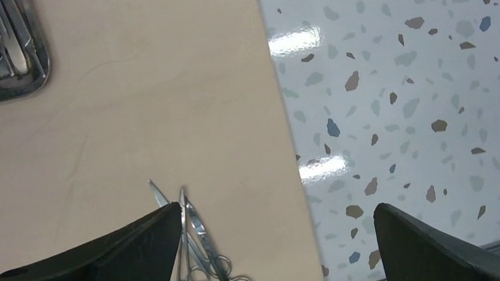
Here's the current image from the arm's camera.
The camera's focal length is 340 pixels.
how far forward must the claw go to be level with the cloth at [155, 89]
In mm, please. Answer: approximately 195 millimetres
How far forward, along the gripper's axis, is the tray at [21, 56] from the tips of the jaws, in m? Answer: approximately 0.20 metres
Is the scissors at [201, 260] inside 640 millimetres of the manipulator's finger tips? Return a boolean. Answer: true
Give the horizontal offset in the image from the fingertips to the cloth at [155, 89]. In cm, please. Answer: 12 centimetres left
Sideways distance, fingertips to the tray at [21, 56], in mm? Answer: 243 millimetres left
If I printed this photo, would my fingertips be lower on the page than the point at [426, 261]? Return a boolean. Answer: false
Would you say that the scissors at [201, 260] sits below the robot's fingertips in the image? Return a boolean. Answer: true
